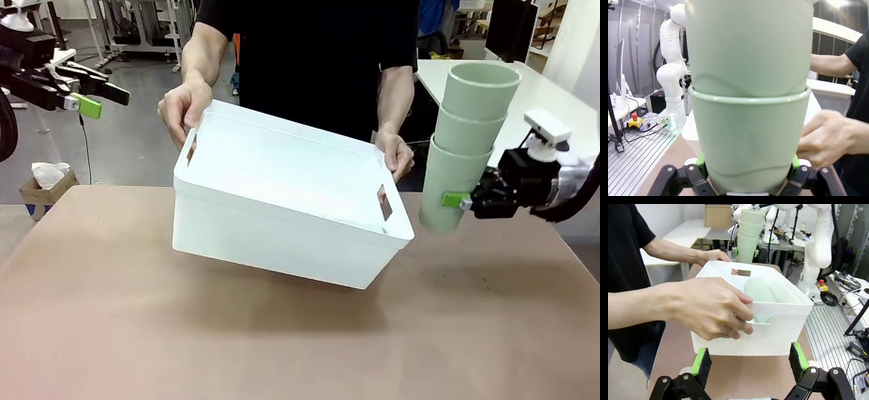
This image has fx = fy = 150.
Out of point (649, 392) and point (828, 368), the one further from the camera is point (828, 368).
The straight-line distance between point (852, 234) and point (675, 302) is 379.0 cm.
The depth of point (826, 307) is 94.3 cm.
